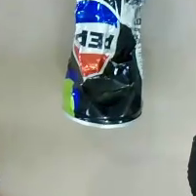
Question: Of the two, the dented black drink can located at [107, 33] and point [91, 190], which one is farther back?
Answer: point [91, 190]

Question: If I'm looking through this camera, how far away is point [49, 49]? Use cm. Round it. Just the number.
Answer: 24

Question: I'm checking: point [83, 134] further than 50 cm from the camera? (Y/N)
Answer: N

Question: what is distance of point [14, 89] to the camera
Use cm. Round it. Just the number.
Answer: 25

